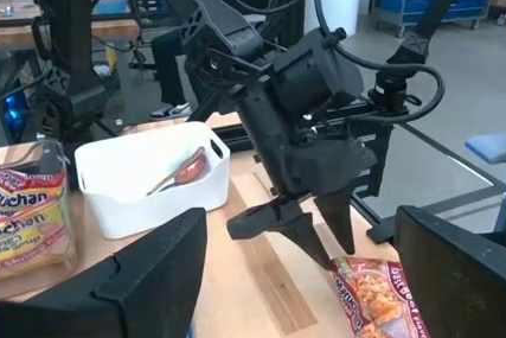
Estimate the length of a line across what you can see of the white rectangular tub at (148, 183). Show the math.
Real size ≈ 19.2 cm
Opposite edges: (85, 195), (229, 161)
Apparent size = √((229 - 85)² + (195 - 161)²) = 148 px
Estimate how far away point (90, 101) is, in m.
0.558
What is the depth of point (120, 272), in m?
0.066
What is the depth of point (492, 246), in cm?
7.9
